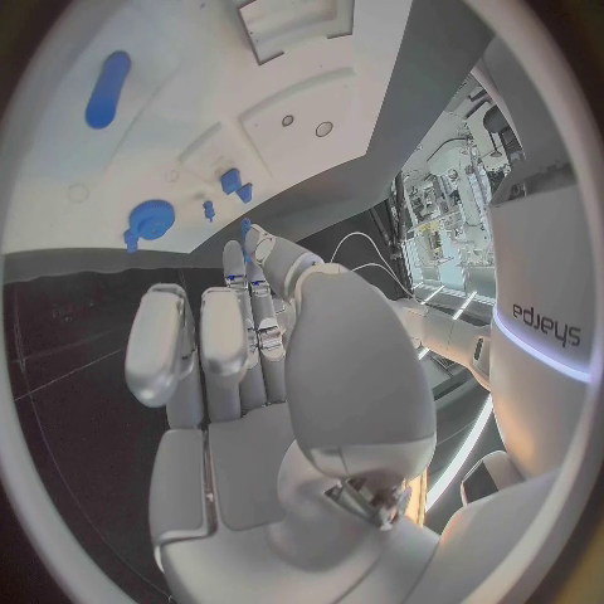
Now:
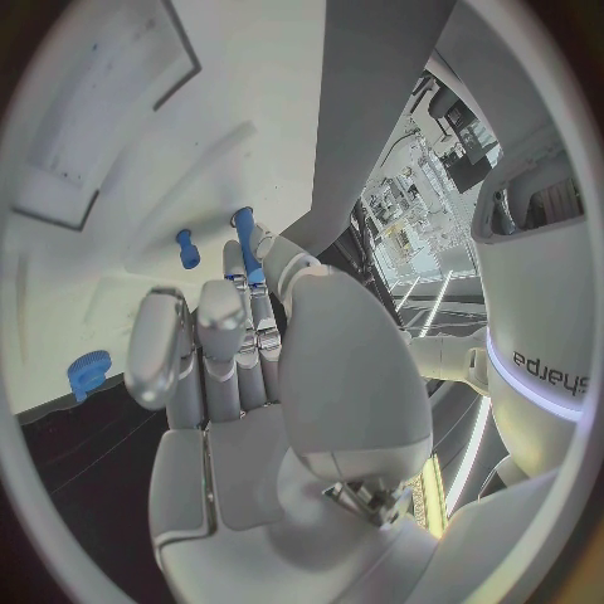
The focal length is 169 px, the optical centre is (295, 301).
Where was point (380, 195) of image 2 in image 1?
[421, 190]
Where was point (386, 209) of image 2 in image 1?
[425, 206]
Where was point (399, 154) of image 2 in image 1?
[448, 154]
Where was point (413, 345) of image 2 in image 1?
[427, 319]
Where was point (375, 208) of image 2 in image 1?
[414, 201]
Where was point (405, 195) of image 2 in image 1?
[447, 198]
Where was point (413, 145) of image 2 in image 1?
[463, 150]
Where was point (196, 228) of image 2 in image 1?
[293, 121]
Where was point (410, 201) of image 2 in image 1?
[450, 206]
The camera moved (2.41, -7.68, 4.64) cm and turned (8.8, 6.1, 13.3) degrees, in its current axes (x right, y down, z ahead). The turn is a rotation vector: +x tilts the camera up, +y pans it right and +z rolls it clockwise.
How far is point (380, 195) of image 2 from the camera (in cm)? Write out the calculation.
Match in image 1: (421, 190)
Lens distortion: too large to triangulate
Depth ~ 304.7 cm
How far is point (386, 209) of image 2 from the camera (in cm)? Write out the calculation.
Match in image 1: (425, 206)
Lens distortion: too large to triangulate
Depth ~ 308.4 cm
